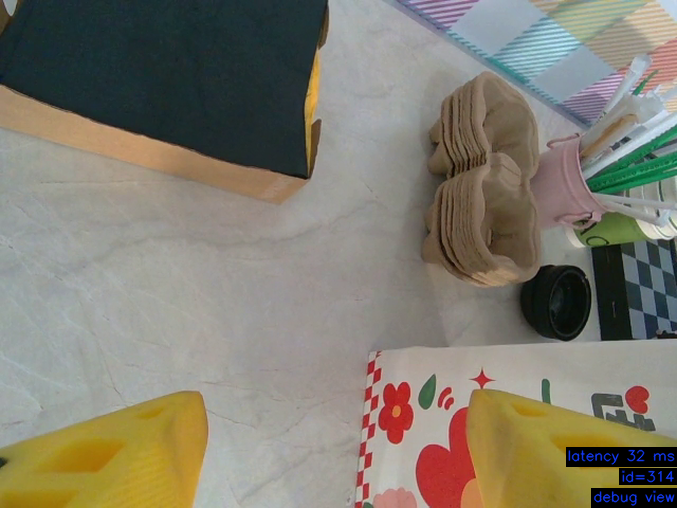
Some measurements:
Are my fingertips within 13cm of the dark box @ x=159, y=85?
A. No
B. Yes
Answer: A
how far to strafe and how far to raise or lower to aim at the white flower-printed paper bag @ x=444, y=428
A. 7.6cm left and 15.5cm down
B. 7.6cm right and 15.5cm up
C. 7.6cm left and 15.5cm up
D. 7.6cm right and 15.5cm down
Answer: D
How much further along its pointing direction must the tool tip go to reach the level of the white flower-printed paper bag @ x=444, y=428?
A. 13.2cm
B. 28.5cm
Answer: A
